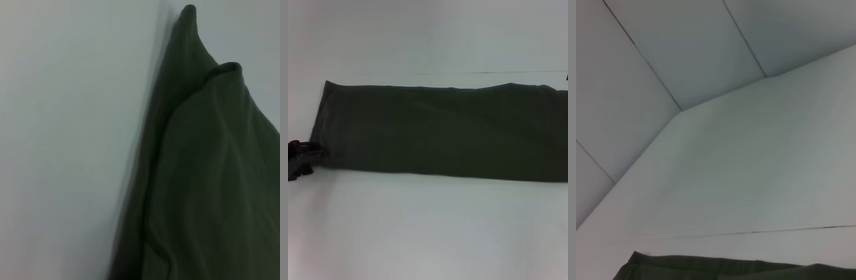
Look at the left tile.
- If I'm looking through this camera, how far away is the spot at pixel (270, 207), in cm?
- 27.9 centimetres.
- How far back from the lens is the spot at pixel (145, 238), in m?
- 0.205 metres.
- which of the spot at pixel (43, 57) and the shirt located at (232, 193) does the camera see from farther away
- The shirt located at (232, 193).
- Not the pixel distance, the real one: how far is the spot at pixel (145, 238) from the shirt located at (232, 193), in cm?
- 5.9 centimetres.
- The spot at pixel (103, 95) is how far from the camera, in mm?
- 229 millimetres.
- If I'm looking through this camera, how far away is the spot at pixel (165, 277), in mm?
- 194 millimetres.
